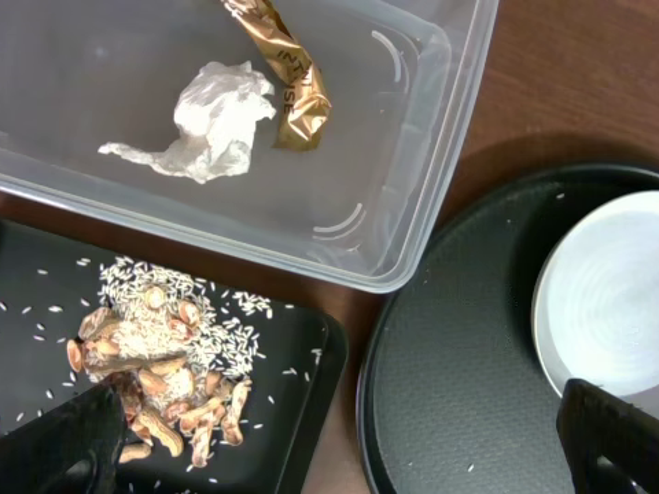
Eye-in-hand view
### So if I just push forward from here, do I pass within 2 cm of the brown-gold wrapper @ [306, 100]?
(a) No (b) Yes
(a)

### how far is the white tissue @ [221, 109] off the gripper centerline, left or right?
(a) left by 7.3 cm (b) right by 7.3 cm
(a)

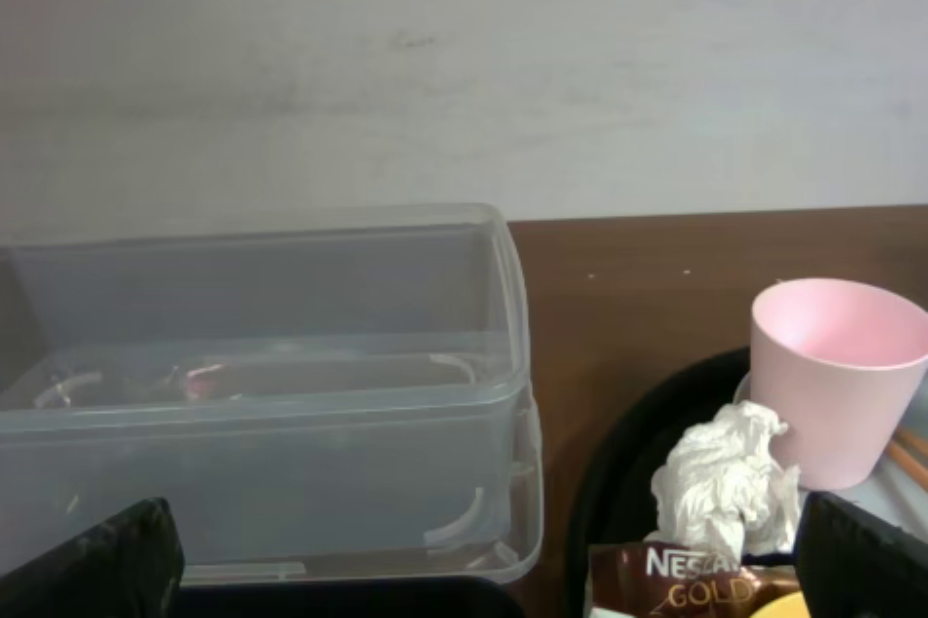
### how far is the pink cup off the gripper centerline, left or right?
(a) right by 18.0 cm (b) left by 18.0 cm
(a)

